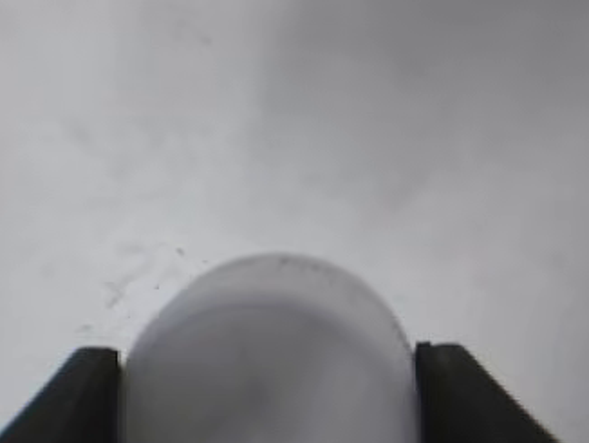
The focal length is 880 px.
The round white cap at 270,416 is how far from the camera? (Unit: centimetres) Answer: approximately 10.9 cm
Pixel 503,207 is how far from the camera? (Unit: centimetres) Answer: approximately 17.4 cm
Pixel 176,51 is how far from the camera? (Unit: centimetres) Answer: approximately 17.6 cm
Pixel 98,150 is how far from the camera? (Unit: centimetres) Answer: approximately 18.4 cm
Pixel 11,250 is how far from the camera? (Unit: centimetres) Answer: approximately 19.4 cm
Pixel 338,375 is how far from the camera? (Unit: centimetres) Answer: approximately 10.8 cm
